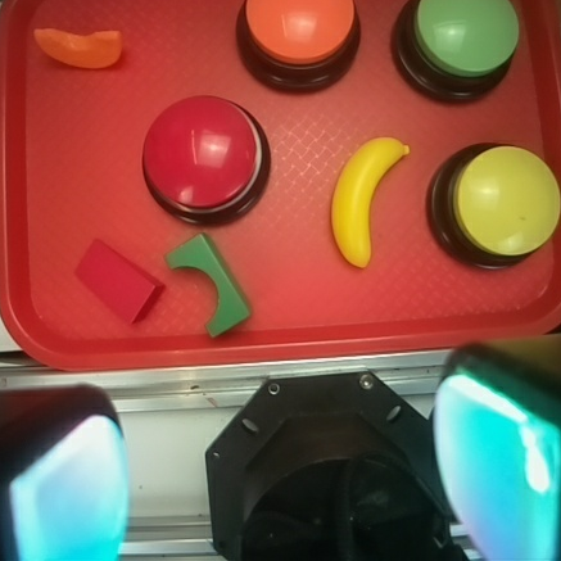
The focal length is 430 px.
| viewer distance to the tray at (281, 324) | 294 millimeters. |
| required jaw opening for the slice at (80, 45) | 22 millimeters. |
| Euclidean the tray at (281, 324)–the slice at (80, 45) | 240 millimeters. |
